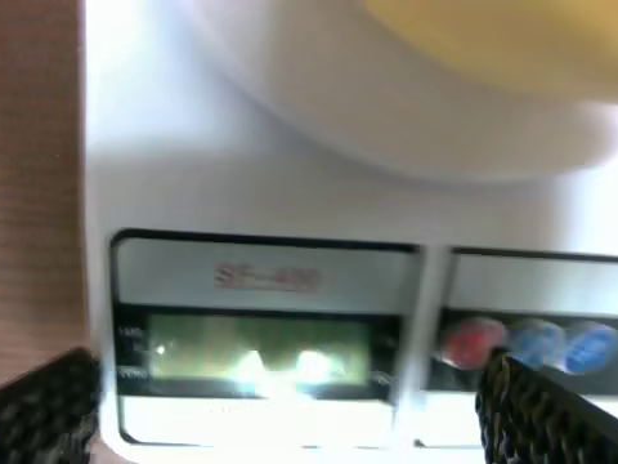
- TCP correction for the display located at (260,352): left by 8 millimeters, then up by 5 millimeters
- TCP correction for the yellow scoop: right by 62 millimeters, then up by 68 millimeters
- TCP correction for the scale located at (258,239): left by 8 millimeters, then up by 32 millimeters
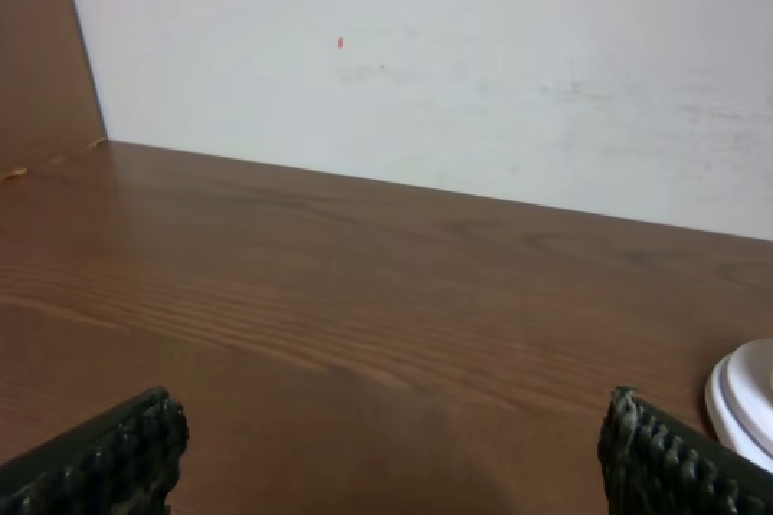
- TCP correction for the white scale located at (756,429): right by 210 millimeters, then down by 139 millimeters
